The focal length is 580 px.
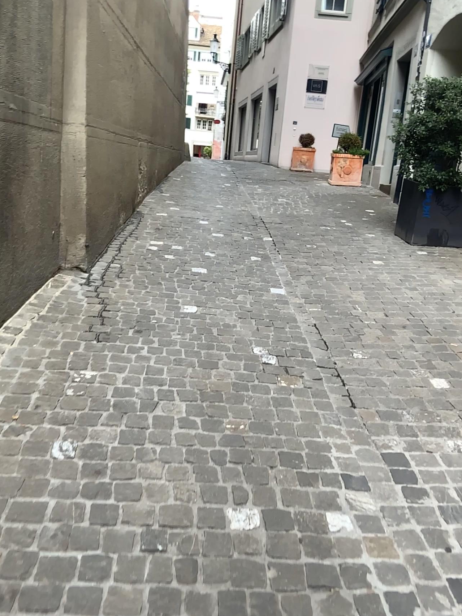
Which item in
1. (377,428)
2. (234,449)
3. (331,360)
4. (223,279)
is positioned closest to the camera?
(234,449)

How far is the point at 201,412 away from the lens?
8.17 ft

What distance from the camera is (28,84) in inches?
121

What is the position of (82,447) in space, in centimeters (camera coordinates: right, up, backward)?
(-55, -52, -214)

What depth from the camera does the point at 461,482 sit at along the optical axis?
2183 millimetres

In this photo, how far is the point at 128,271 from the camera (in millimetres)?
4266

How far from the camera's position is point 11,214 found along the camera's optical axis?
2.98 m

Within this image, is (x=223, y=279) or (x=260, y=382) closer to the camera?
(x=260, y=382)

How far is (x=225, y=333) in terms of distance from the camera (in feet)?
10.9

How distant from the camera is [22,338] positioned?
293 centimetres

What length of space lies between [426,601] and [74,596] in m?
1.00

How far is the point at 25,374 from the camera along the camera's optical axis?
8.55 feet

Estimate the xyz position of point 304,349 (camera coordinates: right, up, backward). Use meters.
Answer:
(0.42, -0.24, -3.25)

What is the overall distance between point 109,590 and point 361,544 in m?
0.80

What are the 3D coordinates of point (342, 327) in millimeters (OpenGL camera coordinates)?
(698, -126, -3594)

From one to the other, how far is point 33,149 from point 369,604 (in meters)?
2.78

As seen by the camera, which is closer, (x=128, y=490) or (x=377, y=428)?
(x=128, y=490)

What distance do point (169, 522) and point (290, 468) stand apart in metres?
0.56

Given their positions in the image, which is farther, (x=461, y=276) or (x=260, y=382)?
(x=461, y=276)

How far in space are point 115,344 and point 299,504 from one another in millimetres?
1407

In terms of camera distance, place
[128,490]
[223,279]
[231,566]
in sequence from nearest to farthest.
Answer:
[231,566] → [128,490] → [223,279]

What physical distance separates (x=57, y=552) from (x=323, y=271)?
3.47 metres

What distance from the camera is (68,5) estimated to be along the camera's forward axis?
11.8 feet
